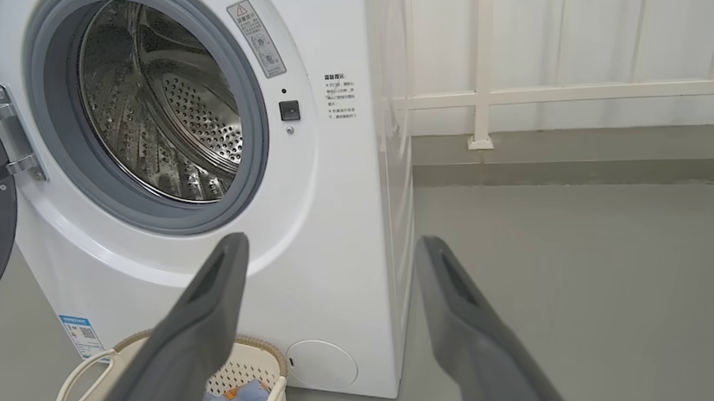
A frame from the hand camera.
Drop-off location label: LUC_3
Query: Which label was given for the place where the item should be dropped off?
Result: The drop-off location label is LUC_3.
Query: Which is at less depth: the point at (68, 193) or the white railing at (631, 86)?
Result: The point at (68, 193).
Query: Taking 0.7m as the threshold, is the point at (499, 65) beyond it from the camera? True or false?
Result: True.
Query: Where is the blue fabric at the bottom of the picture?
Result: In the basket
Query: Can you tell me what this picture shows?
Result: A white front-loading washing machine stands open on a grey floor, with a basket in front of it and two dark gripper fingers reaching into view.
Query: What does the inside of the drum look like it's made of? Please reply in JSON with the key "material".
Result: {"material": "metal"}
